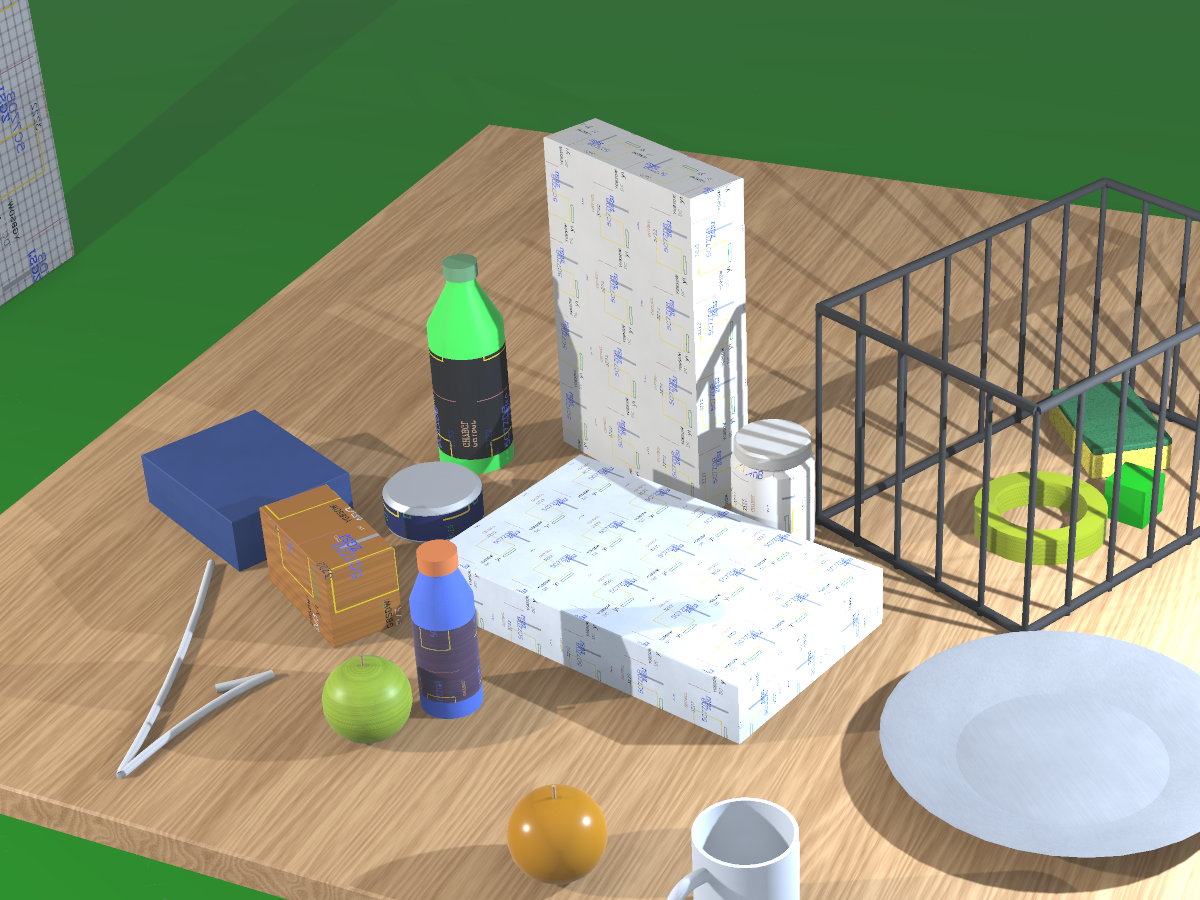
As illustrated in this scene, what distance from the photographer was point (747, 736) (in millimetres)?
1665

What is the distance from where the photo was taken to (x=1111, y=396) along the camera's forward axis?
6.602 ft

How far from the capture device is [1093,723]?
5.428ft

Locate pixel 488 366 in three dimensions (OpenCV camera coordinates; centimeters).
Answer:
(-9.7, -7.2, 196.2)

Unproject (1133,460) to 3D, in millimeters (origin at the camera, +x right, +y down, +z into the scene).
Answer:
(459, 9, 1947)

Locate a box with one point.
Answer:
(648, 306)

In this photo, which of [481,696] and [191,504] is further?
[191,504]

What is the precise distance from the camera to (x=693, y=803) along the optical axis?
1605 mm

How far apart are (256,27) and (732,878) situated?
424.0cm

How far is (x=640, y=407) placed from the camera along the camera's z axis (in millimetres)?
1936

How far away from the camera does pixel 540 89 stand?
4944mm

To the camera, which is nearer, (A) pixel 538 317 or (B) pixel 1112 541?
(B) pixel 1112 541

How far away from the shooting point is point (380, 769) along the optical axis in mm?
1656

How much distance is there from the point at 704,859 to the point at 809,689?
11.72 inches

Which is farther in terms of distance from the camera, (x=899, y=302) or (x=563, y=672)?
(x=899, y=302)

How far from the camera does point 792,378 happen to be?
6.998ft

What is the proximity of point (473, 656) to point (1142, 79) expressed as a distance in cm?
350.3

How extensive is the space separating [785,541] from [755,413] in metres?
0.303
